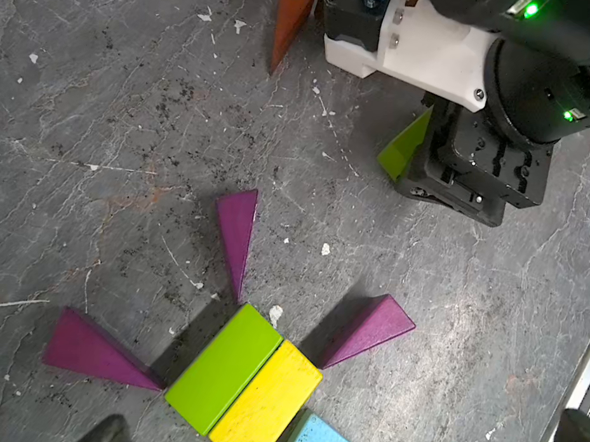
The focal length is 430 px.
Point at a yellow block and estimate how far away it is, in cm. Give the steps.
Location: (266, 406)
Edges: (244, 389), (288, 425)
Apparent span = sqrt((288 - 244)**2 + (425 - 389)**2) = 57 px
Actual span ~ 2.9 cm
Depth = focal length * actual span / apparent span = 430 * 2.9 / 57 = 21.9 cm
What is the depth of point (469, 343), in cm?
30.0
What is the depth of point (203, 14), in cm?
31.0
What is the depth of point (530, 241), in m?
0.338
